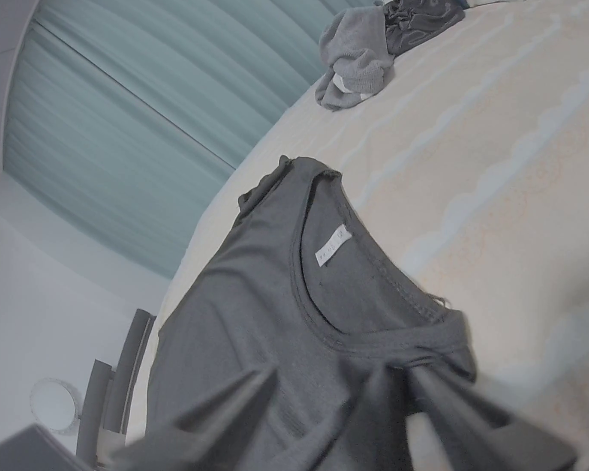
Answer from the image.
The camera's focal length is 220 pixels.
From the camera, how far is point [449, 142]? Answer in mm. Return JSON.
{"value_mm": 122}
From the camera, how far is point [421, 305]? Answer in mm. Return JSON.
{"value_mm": 89}
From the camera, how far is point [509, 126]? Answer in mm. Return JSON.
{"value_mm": 88}
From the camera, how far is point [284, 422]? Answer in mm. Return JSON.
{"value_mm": 118}
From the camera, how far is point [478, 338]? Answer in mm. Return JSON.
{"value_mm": 61}
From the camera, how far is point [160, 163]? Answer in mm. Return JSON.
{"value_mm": 1630}
